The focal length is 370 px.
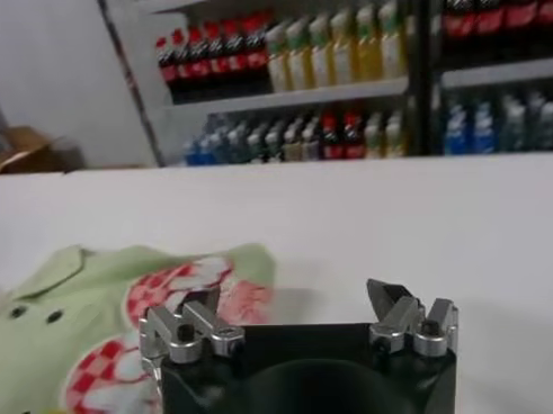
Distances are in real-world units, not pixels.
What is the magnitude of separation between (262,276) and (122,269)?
0.538 ft

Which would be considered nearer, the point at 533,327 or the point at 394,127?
the point at 533,327

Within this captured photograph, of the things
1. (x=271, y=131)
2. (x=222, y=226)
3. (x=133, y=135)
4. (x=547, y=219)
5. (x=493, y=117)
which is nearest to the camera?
(x=547, y=219)

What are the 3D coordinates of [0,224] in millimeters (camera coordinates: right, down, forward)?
(-432, 27, 584)

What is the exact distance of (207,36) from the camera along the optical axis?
4.153 ft

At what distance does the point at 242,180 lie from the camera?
21.27 inches

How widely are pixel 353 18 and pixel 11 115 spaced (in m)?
2.457

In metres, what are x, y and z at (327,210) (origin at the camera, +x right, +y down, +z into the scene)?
(0.059, 0.005, 0.430)

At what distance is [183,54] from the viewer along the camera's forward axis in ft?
4.278

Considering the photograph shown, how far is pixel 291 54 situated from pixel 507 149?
2.405ft

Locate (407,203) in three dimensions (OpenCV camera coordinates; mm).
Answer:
(147, -4, 409)

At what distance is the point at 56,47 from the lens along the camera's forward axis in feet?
7.064

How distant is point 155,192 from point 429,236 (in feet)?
1.296

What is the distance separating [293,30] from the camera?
1164mm

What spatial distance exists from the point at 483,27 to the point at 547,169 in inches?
30.32

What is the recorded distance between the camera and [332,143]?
1.275 m

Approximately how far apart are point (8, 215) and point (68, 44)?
76.28 inches

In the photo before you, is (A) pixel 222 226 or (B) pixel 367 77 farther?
(B) pixel 367 77

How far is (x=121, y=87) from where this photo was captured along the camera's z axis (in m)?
2.183

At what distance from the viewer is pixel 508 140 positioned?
108.3cm

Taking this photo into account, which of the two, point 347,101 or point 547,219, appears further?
point 347,101

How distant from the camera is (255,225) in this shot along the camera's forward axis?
1.428ft

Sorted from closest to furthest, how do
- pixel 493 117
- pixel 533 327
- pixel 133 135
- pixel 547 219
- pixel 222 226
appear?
1. pixel 533 327
2. pixel 547 219
3. pixel 222 226
4. pixel 493 117
5. pixel 133 135
